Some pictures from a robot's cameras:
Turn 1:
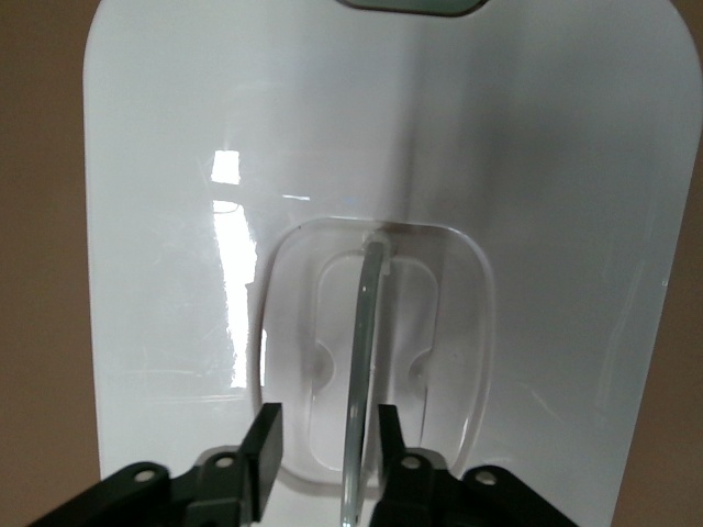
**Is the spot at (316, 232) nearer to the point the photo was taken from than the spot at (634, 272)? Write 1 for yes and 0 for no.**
1

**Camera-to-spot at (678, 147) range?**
Its depth is about 17.5cm.

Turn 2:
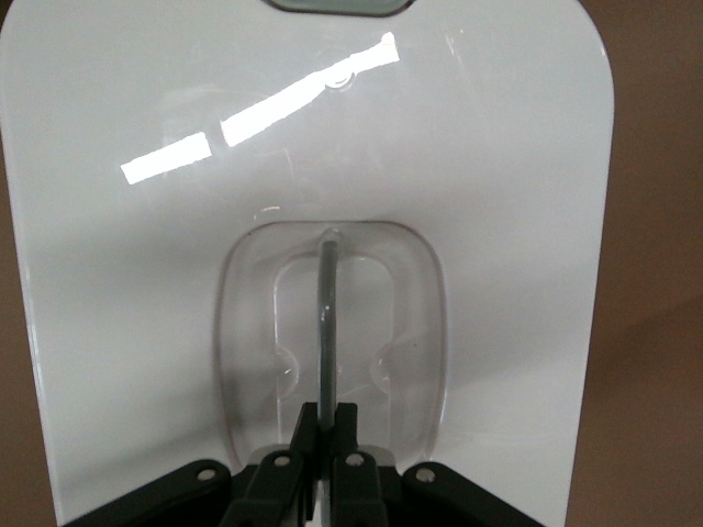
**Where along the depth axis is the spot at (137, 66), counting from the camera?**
About 17.6cm from the camera.

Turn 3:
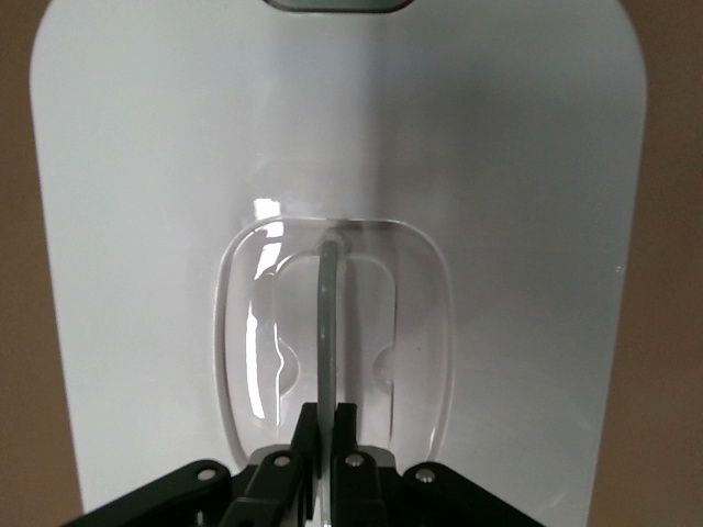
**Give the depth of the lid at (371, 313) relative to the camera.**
It's roughly 21.6cm from the lens.

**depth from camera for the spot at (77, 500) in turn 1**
9.8cm from the camera.

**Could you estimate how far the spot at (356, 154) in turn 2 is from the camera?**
18.7cm from the camera.

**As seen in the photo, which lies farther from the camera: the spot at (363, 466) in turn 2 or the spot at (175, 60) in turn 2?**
The spot at (175, 60) in turn 2 is more distant.

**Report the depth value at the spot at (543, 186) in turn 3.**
About 20.4cm from the camera.

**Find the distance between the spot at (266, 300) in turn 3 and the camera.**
Approximately 21.6cm.

